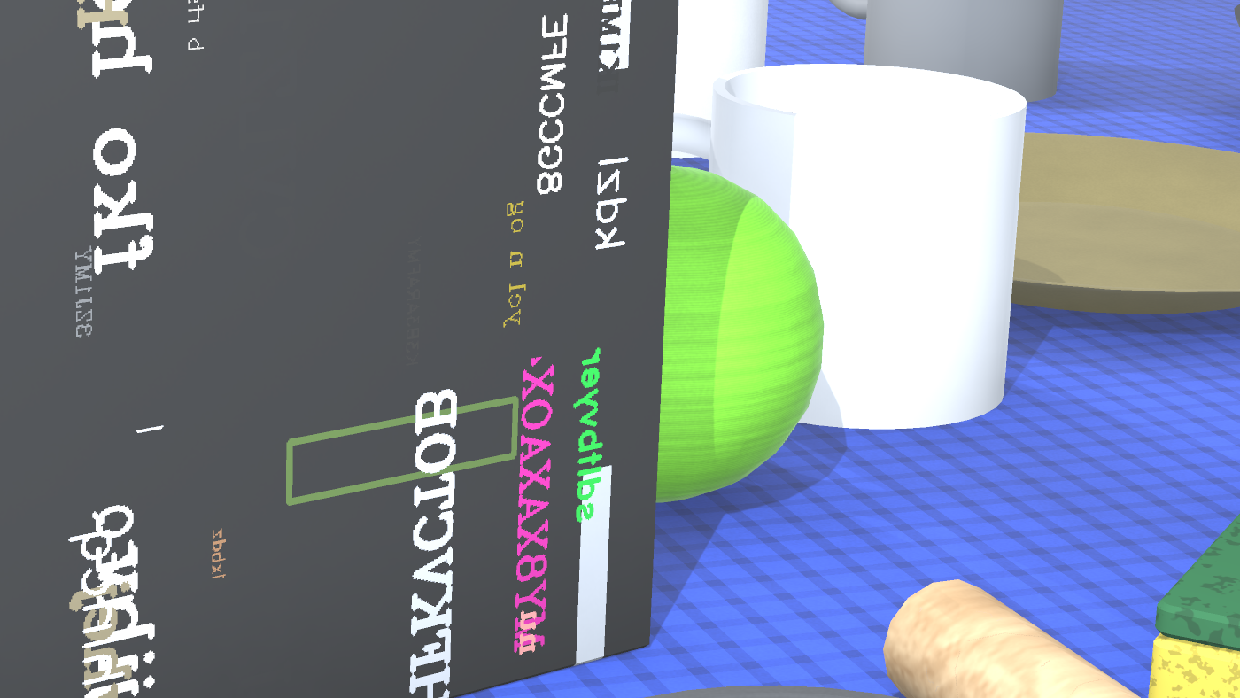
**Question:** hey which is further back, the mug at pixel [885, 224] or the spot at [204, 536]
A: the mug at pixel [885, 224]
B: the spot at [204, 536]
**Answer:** A

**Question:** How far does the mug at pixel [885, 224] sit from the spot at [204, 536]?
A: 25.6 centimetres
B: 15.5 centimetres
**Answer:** A

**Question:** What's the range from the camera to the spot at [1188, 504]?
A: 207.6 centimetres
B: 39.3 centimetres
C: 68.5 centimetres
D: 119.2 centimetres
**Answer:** C

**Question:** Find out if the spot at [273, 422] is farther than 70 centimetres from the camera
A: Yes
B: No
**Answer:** B

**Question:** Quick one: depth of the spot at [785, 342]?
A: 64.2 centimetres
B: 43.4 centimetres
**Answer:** A

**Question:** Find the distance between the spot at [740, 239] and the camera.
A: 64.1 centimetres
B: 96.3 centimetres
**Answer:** A

